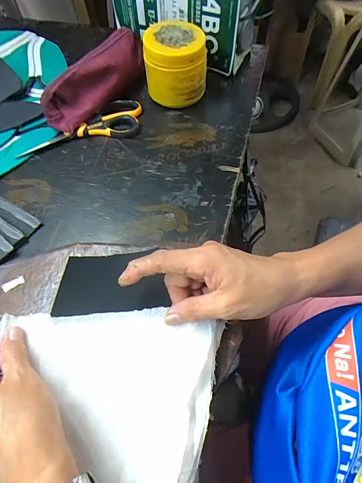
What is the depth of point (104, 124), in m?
0.489
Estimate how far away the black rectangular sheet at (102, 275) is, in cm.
32.0
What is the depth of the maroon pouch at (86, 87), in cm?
51.4
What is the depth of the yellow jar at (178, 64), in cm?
50.0
